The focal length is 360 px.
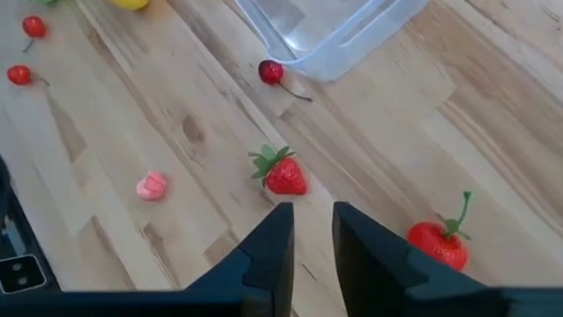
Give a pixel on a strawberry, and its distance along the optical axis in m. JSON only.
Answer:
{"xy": [284, 173], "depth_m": 0.287}

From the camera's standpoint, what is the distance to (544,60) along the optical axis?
0.814ft

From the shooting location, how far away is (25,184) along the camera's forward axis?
448 millimetres

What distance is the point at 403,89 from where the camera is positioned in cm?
28.2

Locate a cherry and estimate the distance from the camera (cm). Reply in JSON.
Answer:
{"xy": [271, 71], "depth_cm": 30.9}

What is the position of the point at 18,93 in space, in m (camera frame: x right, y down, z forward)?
(-0.350, -0.086, 0.467)

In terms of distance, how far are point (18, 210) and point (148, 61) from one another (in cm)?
25.9

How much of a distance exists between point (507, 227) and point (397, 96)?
124 millimetres

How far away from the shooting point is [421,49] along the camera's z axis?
0.280m

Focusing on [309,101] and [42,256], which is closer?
[309,101]

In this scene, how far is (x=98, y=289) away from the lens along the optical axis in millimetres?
388

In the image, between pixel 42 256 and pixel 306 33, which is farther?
pixel 42 256

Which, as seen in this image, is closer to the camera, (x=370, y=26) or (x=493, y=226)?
(x=493, y=226)

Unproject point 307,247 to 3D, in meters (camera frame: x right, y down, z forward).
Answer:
(0.022, 0.076, 0.302)

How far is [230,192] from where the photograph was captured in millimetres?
336

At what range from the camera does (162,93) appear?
1.231ft

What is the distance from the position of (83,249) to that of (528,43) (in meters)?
0.469

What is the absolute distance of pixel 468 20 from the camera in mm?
268

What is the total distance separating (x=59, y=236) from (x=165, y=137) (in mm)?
189

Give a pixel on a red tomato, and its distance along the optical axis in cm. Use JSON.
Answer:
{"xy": [438, 239], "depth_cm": 24.1}
